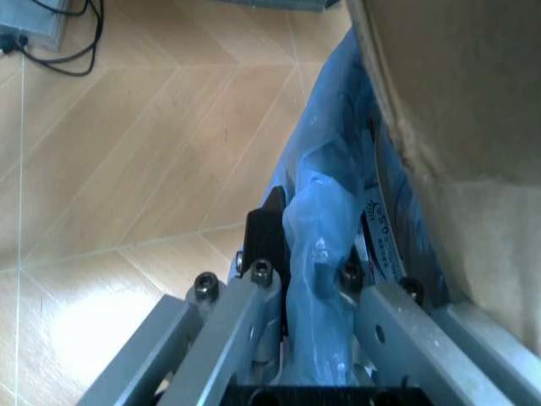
- pixel (x=272, y=53) camera distance: 35.0 inches
- distance between pixel (x=193, y=151) and pixel (x=124, y=228): 8.8 inches
- pixel (x=14, y=176) depth estimate: 23.7 inches
